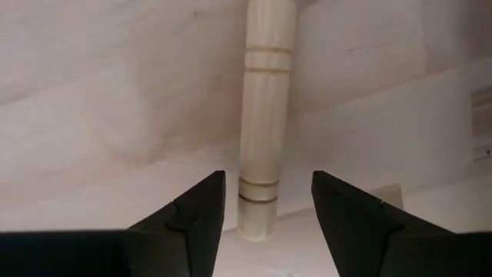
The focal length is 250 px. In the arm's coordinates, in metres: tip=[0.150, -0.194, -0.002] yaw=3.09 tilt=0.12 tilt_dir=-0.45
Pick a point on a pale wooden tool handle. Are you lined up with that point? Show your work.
Pale wooden tool handle: at (265, 130)
Where the gripper would land: (271, 184)
Offset right in the picture: about -0.002 m
Offset up in the picture: about 0.026 m
Picture right, in the arm's axes = (cos(yaw), sin(yaw)) = (cos(3.09), sin(3.09)) = (-0.999, 0.052)
Picture up, in the arm's axes = (-sin(yaw), cos(yaw)) = (-0.052, -0.999)
Move = offset right * picture right + offset up * picture up = -0.002 * (-0.999, 0.052) + 0.026 * (-0.052, -0.999) = (0.001, -0.026) m
Goal = tip + move = (0.150, -0.194) + (0.001, -0.026) = (0.151, -0.220) m
Distance to move = sqrt(0.001^2 + (-0.026)^2) = 0.026 m
Lined up (within 0.02 m)? 0.026 >= 0.02, so no
